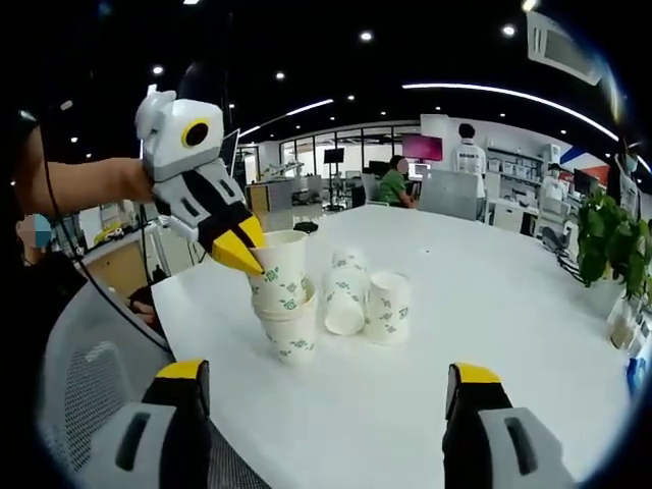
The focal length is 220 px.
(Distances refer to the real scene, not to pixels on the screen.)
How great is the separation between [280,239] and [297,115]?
5917 millimetres

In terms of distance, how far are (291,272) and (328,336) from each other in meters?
0.147

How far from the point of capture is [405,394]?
197 mm

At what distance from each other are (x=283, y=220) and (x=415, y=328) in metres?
4.085

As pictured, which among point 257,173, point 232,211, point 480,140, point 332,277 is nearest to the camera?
point 232,211

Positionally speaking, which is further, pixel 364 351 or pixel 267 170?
pixel 267 170

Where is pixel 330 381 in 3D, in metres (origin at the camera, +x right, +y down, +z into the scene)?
(0.004, 0.141, 0.225)

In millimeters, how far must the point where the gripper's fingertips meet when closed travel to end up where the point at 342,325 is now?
163

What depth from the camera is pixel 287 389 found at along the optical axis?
0.214 metres

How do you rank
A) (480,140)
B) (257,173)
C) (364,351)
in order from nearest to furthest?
(364,351) < (480,140) < (257,173)

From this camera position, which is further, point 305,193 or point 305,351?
point 305,193

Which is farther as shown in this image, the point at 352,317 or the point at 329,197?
the point at 329,197

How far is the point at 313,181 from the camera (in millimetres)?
5008

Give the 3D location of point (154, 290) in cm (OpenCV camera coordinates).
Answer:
(-45.2, 7.6, 42.5)

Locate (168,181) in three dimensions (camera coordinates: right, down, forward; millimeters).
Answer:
(-149, -75, 151)

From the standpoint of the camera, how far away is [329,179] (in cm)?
481.8

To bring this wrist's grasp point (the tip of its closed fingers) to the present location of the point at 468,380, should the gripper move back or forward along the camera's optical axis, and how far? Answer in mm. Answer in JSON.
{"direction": "back", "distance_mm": 55}

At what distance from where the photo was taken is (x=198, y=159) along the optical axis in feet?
0.531

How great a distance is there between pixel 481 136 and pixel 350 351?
5.288 metres

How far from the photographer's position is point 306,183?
16.491ft

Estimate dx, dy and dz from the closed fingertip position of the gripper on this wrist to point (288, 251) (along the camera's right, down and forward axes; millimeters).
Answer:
(-44, -65, 55)

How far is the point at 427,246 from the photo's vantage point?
60.8cm

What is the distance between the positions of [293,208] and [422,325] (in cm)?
515.7

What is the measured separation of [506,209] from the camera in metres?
1.930

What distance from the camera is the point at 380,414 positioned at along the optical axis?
0.179 m

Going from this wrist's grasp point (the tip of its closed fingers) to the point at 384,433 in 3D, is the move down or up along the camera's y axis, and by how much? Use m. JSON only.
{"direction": "down", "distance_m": 0.115}

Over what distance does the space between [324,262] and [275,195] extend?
476.8cm
